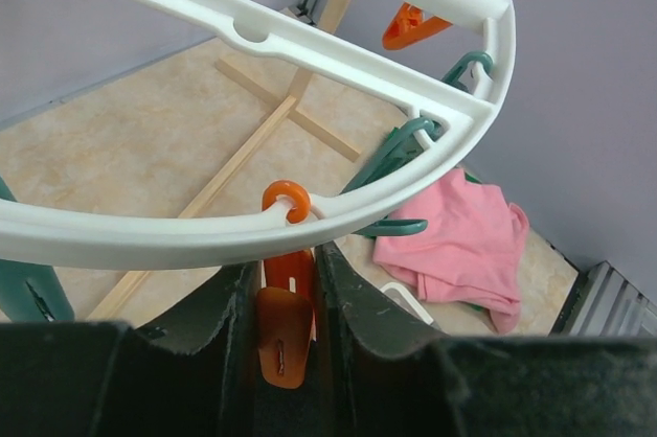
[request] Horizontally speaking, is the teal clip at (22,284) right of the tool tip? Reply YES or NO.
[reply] NO.
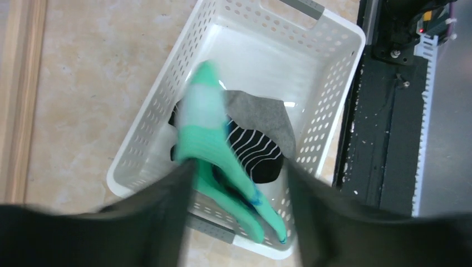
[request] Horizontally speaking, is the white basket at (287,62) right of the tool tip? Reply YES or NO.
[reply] YES.
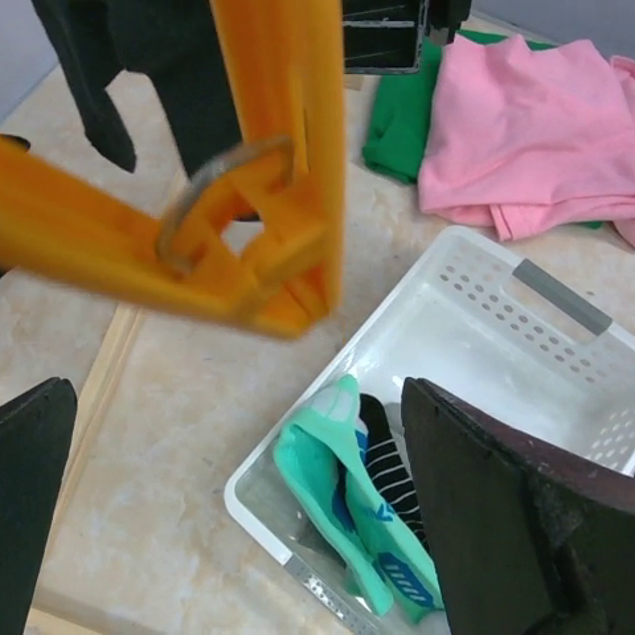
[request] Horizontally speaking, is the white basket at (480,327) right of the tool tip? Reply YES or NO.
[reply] YES.
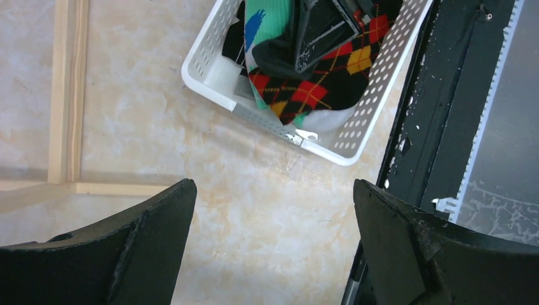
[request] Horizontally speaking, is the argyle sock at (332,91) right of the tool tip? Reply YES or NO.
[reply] YES.
